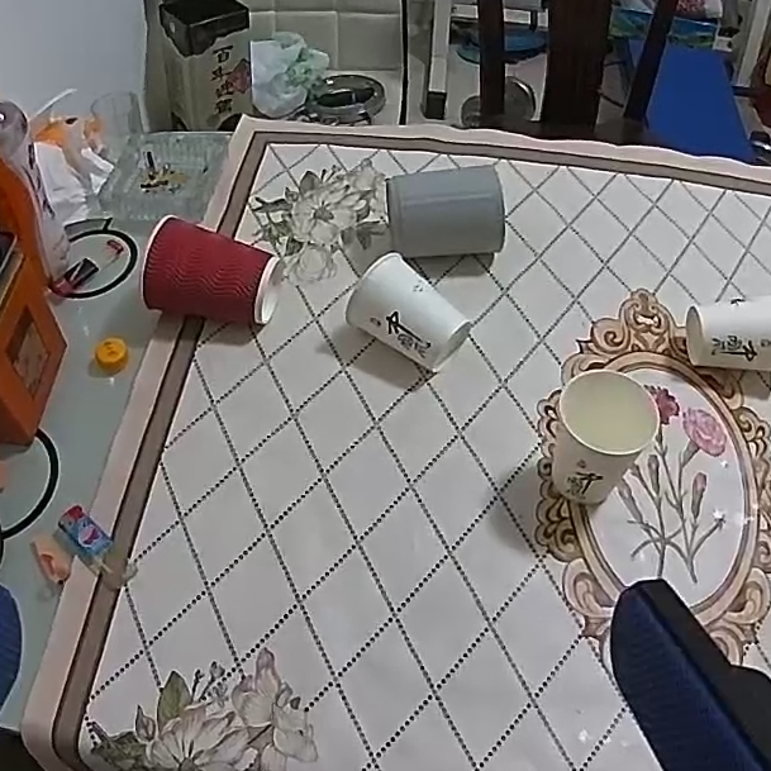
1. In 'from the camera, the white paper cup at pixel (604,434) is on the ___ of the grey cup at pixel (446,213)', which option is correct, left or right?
Right
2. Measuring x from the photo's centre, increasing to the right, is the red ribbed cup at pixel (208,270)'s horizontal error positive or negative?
Negative
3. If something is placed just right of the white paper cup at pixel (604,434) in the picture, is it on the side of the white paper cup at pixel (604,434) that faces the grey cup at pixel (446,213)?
No
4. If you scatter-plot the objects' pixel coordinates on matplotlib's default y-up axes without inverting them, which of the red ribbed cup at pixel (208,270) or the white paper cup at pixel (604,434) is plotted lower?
The red ribbed cup
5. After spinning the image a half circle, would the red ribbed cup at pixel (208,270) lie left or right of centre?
Right
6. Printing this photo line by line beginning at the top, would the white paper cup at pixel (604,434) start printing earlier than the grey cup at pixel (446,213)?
No
